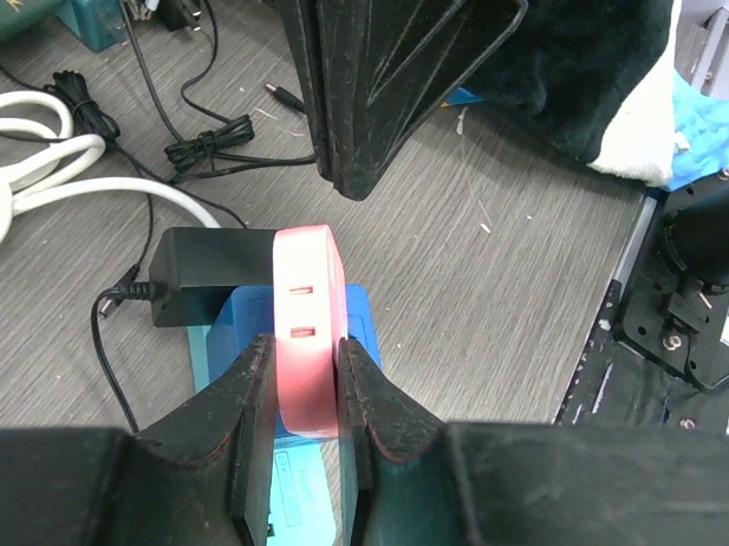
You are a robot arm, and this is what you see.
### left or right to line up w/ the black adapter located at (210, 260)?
Left.

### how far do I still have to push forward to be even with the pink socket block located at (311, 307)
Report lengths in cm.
Roughly 0.6 cm.

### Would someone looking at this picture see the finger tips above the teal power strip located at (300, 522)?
Yes.

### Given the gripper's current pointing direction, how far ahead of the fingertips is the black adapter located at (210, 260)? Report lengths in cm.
Roughly 6.3 cm.

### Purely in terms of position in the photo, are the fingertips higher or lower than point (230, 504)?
Higher.

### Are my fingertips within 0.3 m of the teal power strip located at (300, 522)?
Yes.

